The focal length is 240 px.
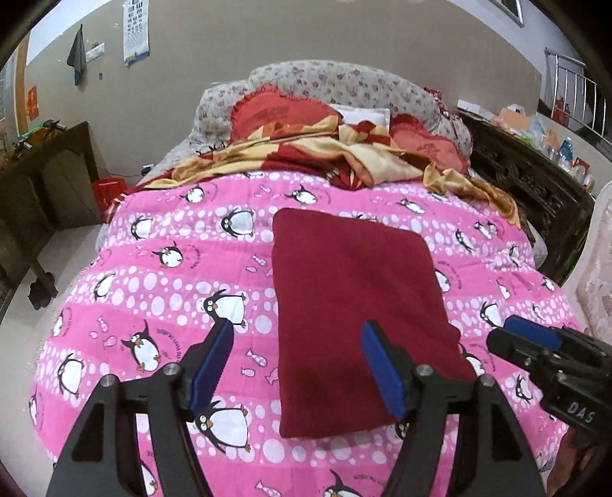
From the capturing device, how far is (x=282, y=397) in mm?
167

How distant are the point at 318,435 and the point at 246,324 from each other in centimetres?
14.6

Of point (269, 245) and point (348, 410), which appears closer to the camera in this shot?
point (348, 410)

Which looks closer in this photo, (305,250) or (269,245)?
(305,250)

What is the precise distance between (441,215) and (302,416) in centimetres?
39.1

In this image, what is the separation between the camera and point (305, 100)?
66.9 centimetres

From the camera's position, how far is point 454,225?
0.346m

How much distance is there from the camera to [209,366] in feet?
0.263

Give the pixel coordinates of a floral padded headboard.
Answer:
[344,82]

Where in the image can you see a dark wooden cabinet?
(18,191)

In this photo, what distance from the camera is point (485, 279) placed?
0.295m

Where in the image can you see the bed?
(115,267)

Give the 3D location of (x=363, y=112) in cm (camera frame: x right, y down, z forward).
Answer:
(27.1, -59.3, 76.7)

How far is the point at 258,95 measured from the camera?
736mm

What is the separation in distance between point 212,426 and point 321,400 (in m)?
0.108

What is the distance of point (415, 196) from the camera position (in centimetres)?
39.5

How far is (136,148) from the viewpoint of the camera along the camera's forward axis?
1.106 m

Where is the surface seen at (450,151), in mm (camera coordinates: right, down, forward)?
(666, -474, 768)

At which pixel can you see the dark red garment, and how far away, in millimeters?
(352, 306), 210 millimeters

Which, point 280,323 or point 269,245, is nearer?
point 280,323

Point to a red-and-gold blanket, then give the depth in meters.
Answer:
[306,149], 0.455 meters

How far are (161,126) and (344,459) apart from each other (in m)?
1.558
